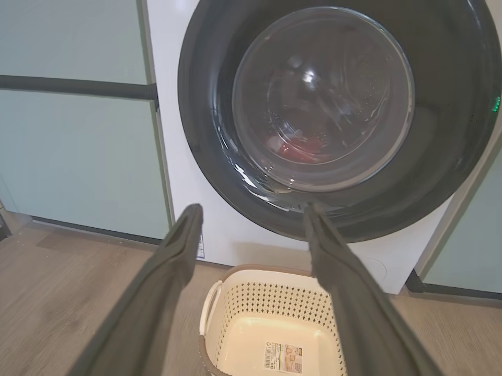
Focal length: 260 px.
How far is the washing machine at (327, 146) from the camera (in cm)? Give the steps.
Actual size ≈ 55.5 cm
Opposite edges: (162, 146), (485, 146)
Size in the image = 485 - 162 = 323 px
Distance = focal length · actual size / size in the image = 260 · 55.5 / 323 = 44.7 cm
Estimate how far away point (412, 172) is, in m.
0.446
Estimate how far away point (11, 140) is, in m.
0.650
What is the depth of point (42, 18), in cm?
46.8
